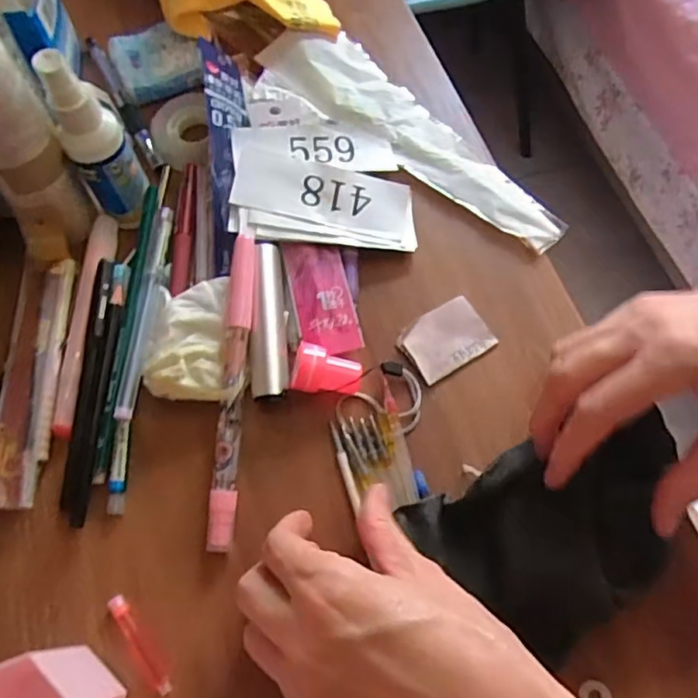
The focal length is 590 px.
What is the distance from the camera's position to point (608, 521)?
0.284 metres

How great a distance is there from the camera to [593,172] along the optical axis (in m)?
1.427

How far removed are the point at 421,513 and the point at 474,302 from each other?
134mm

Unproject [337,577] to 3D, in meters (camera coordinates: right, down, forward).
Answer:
(-0.004, 0.087, 0.222)

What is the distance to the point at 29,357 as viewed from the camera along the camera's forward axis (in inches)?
13.01

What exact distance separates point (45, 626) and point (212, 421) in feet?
0.429

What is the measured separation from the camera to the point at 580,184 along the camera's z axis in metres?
1.423

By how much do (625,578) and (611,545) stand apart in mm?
15

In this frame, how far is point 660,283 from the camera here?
1374mm

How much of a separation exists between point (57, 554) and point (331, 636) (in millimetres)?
179

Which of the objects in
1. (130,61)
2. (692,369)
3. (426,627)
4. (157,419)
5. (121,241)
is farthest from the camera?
(130,61)

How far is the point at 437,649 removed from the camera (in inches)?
8.11

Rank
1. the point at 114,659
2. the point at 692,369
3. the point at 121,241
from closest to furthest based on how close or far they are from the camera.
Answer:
the point at 692,369, the point at 114,659, the point at 121,241

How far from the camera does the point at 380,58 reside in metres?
0.447

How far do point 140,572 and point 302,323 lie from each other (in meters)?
0.159

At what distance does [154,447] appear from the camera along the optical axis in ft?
1.079

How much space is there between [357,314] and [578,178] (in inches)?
49.97

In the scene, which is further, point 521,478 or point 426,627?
point 521,478

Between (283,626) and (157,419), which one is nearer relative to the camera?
(283,626)

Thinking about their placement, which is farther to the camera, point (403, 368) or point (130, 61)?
point (130, 61)

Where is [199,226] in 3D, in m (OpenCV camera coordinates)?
(-0.094, -0.077, 0.369)

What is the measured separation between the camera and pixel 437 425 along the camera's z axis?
32.5 cm

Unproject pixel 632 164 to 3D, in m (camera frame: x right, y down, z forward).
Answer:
(0.541, -0.353, 1.120)
